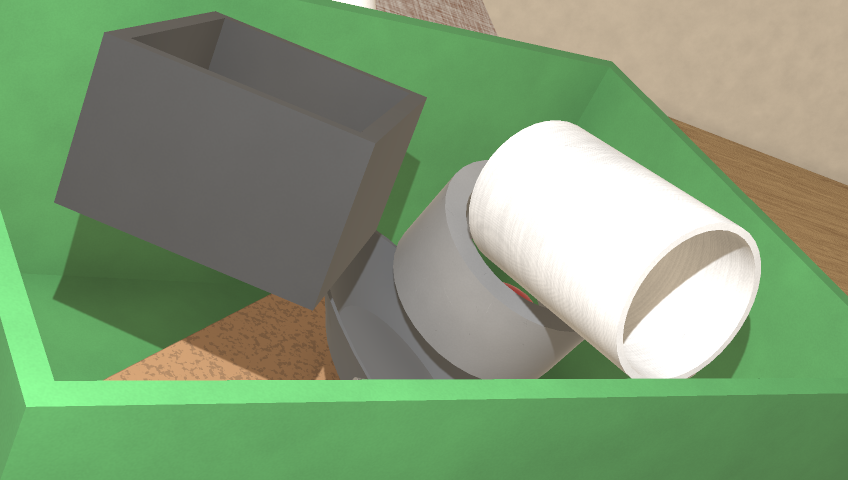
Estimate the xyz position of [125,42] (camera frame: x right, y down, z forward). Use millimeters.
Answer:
(-100, -66, 398)

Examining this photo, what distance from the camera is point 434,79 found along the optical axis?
1.971ft

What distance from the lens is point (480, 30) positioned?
1.142 metres

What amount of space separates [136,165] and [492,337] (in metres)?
0.193

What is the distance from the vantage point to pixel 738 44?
341.8 centimetres

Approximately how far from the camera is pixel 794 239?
10.350ft

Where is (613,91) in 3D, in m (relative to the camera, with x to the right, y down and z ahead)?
(0.104, -0.081, 0.647)

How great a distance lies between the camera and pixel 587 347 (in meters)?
0.650

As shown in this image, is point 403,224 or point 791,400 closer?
point 791,400

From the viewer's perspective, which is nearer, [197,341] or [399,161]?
[399,161]

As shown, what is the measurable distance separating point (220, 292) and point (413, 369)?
0.126m

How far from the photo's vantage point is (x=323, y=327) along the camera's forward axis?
0.586 metres

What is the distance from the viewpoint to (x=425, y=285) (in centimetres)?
54.2

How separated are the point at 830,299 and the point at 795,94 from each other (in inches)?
125.08

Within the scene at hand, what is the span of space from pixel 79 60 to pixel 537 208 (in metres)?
0.205

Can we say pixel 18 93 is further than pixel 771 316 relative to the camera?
No

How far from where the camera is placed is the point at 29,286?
1.838 feet

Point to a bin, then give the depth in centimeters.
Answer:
[238, 151], 40.1 centimeters
